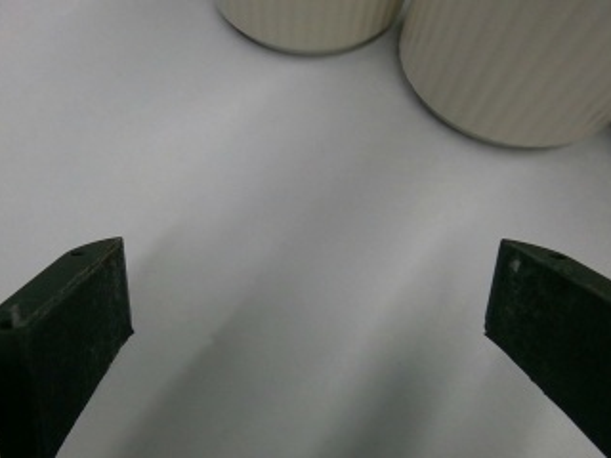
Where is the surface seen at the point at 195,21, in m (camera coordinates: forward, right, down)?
(0.181, -0.049, -0.092)

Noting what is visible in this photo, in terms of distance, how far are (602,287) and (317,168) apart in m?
0.09

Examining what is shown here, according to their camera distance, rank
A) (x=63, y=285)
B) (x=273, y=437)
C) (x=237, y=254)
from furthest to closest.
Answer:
(x=237, y=254)
(x=273, y=437)
(x=63, y=285)

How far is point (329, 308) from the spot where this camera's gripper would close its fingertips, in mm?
23

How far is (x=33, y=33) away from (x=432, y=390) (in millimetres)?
211

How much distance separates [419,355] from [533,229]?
0.06 m

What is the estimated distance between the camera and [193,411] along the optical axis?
0.367 feet

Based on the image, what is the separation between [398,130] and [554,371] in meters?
0.10

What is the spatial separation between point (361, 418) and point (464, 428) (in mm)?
28

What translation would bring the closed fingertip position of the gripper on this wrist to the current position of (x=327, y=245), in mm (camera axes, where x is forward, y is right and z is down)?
(23, 7, -2)

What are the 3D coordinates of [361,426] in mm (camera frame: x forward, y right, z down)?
(114, 15, 54)

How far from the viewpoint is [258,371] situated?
0.387ft

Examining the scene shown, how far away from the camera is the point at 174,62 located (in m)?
0.17

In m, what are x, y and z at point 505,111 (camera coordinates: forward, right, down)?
(0.143, 0.066, -0.039)

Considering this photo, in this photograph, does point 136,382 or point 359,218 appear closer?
point 136,382

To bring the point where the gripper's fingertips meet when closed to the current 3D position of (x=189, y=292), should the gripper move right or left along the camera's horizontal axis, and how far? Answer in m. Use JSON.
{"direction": "left", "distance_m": 0.036}

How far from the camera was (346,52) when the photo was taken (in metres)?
0.18

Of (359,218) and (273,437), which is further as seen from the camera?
(359,218)

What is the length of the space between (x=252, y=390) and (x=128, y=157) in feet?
0.30

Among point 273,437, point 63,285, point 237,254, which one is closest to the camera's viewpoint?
point 63,285

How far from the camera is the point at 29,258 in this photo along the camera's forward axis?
12.7 centimetres

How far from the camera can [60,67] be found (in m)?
0.16

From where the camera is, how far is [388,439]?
0.11m

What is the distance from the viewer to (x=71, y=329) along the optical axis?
2.62 inches

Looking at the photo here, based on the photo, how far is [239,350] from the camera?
0.12m

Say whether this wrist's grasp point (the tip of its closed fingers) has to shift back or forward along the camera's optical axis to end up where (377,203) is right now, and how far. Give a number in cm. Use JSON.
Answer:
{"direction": "forward", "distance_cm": 3.2}

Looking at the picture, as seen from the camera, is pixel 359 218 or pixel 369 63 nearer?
pixel 359 218
